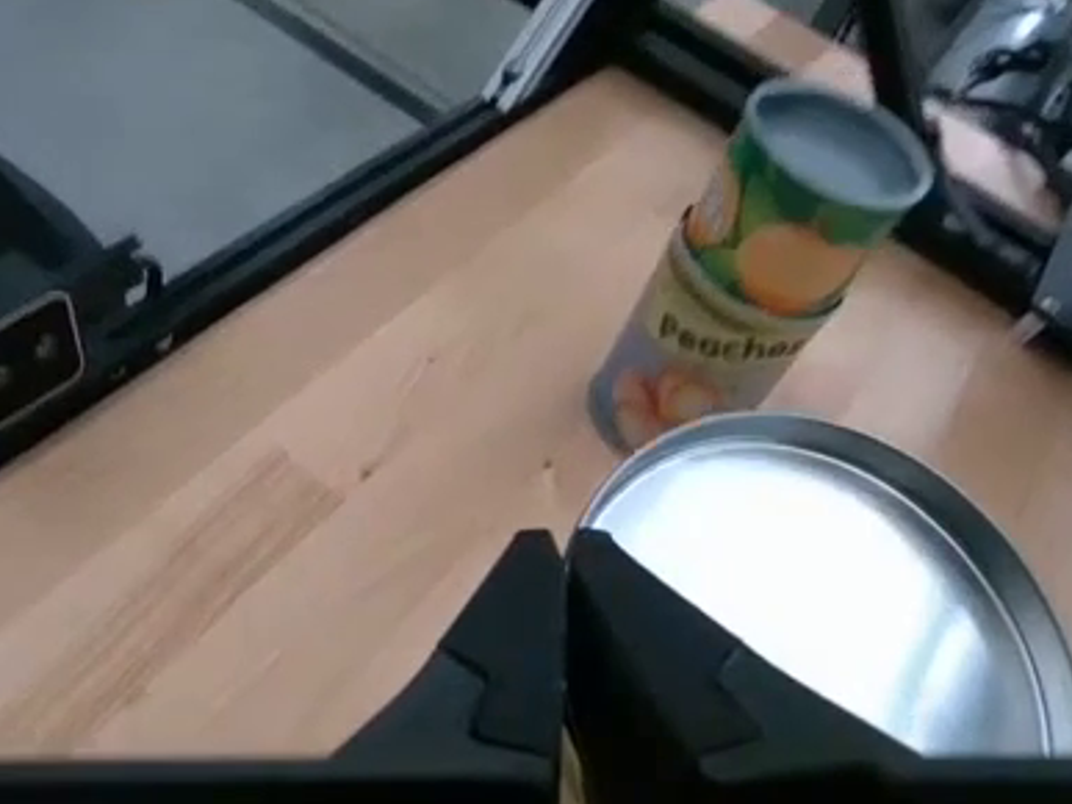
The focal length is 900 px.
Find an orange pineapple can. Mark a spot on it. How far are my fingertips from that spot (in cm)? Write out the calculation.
Where the fingertips would meet: at (564, 591), depth ≈ 10.9 cm
Orange pineapple can: at (826, 170), depth ≈ 28.0 cm
Ahead = object depth - fingertip depth = 28.0 - 10.9 = 17.1 cm
Right of the fingertips ≈ 9.9 cm
Down from the fingertips ≈ -10.3 cm
Straight-line distance = √(ahead² + right² + down²) = √(17.1² + 9.9² + (-10.3)²) = 22.3 cm
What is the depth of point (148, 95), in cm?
178.0
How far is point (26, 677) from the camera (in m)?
0.282
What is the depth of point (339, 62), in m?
1.975
